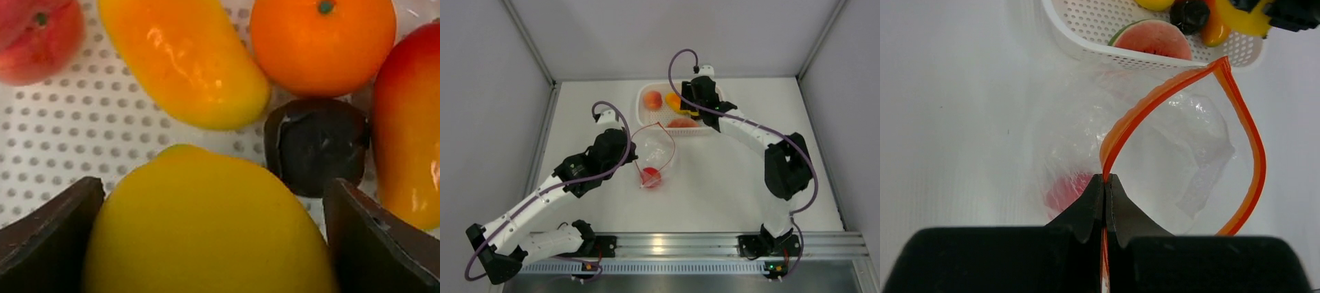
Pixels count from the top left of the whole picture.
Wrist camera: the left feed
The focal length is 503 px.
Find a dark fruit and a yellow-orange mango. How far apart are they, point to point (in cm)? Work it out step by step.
Dark fruit: at (316, 145), depth ≈ 24.7 cm
Yellow-orange mango: at (183, 42), depth ≈ 27.2 cm
Offset across the image ≈ 8.7 cm
Depth offset = 27.2 - 24.7 = 2.5 cm
Straight-line distance = √(offset across the image² + depth offset²) = √(8.7² + 2.5²) = 9.1 cm
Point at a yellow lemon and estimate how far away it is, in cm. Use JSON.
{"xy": [214, 291], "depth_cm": 9.3}
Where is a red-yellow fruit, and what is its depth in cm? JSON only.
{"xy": [432, 123], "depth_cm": 24.4}
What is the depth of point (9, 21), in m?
0.266
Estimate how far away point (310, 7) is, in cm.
24.5
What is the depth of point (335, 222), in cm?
13.4
